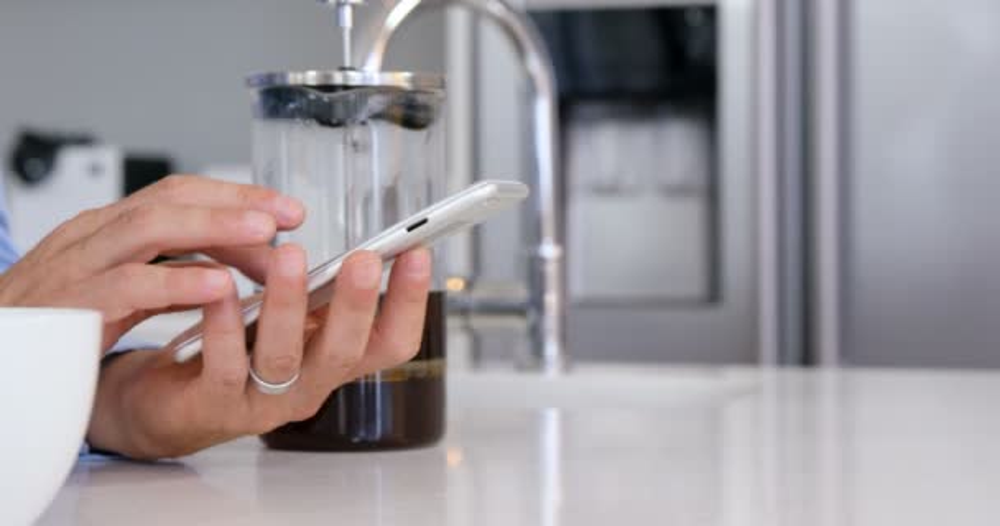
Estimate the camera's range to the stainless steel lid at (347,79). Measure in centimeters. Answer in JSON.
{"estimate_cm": 115.8}
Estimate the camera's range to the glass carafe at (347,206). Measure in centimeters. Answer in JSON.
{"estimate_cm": 117.7}
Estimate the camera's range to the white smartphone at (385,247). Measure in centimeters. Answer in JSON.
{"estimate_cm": 102.8}
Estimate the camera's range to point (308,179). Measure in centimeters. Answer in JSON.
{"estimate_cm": 118.3}
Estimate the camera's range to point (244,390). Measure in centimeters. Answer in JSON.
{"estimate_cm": 108.0}
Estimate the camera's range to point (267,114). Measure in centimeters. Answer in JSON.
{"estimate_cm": 119.0}
